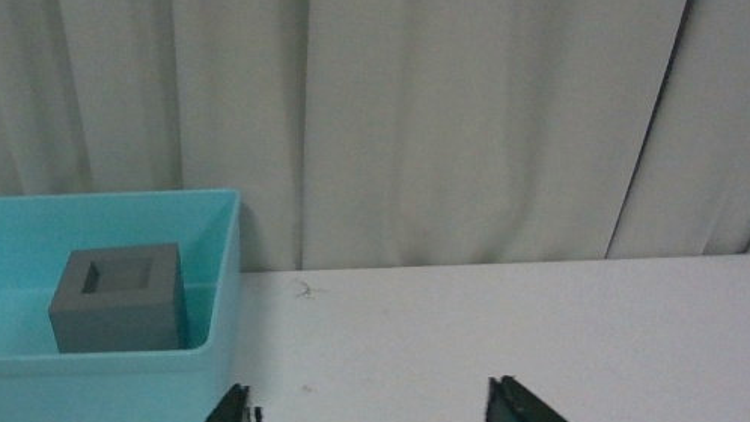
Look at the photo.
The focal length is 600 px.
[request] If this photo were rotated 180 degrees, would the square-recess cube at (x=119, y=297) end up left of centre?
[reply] No.
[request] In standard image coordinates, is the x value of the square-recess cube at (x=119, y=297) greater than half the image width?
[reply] No.
